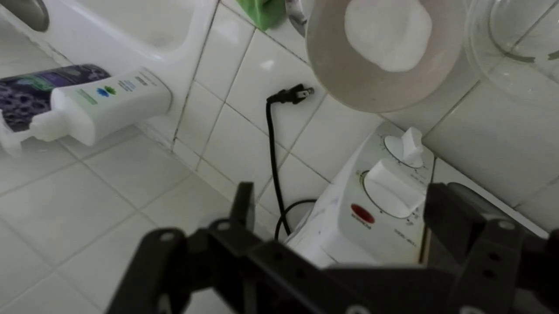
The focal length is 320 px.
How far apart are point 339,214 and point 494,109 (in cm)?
20.9

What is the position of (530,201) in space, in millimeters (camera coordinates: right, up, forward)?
(246, -44, 316)

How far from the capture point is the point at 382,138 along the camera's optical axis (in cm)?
28.9

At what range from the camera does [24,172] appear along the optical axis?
399mm

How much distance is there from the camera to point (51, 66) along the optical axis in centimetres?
55.0

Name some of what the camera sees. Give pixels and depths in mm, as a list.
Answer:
- red indicator (362, 214): 201 mm

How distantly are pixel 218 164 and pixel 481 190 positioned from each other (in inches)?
13.43

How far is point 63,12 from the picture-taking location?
1.667ft

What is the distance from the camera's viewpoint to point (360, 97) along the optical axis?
0.30 meters

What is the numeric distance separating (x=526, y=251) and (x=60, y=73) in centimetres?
57.5

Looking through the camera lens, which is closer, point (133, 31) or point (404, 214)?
point (404, 214)

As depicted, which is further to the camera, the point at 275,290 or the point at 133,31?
the point at 133,31

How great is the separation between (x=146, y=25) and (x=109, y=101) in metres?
0.13

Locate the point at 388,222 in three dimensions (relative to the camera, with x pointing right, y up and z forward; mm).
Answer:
(70, -42, 205)

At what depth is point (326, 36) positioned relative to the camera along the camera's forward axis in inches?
11.74

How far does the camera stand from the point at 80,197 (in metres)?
0.41

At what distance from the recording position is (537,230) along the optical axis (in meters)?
0.29

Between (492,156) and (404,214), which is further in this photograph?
(492,156)
